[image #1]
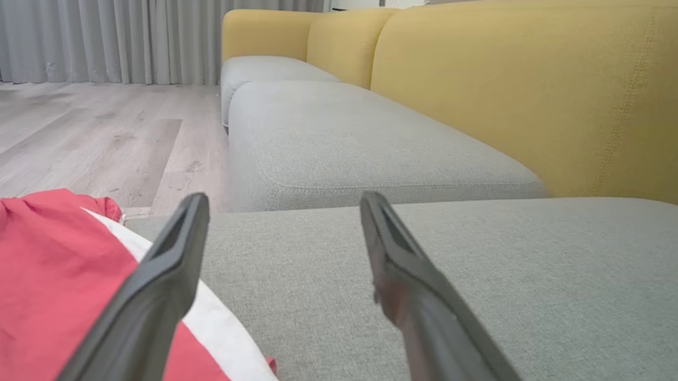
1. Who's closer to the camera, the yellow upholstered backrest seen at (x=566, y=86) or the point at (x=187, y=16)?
the yellow upholstered backrest seen at (x=566, y=86)
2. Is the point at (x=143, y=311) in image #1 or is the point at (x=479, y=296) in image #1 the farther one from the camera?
the point at (x=479, y=296) in image #1
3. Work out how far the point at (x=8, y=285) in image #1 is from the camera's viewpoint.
184 mm
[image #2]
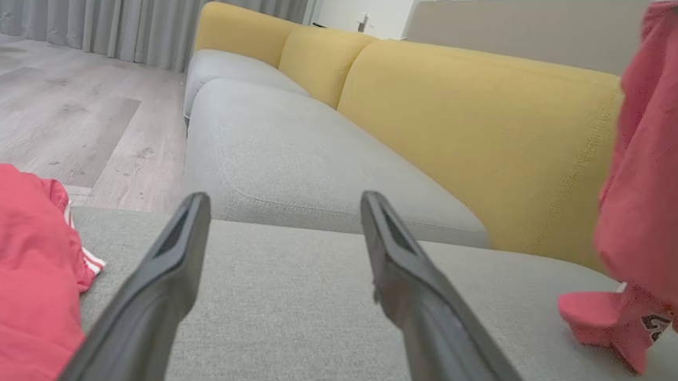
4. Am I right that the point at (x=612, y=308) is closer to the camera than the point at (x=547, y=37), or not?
yes
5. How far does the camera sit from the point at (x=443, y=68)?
1120 mm
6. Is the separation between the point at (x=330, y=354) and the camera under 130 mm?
no
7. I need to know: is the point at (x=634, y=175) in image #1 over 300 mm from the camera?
yes
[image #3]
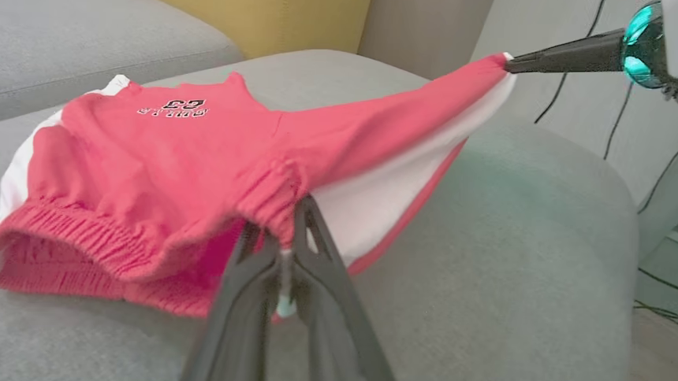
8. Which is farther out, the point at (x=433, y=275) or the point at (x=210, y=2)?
the point at (x=210, y=2)
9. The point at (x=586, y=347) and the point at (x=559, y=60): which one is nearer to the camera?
the point at (x=586, y=347)
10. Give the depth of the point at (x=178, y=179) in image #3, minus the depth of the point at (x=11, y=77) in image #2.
-1527 mm
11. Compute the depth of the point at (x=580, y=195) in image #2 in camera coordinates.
761 mm
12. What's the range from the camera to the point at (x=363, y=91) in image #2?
1502 mm
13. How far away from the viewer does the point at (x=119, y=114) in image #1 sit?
2168 mm
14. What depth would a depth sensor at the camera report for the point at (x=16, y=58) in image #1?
2796 mm
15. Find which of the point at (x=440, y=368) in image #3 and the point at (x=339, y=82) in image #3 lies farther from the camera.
the point at (x=339, y=82) in image #3
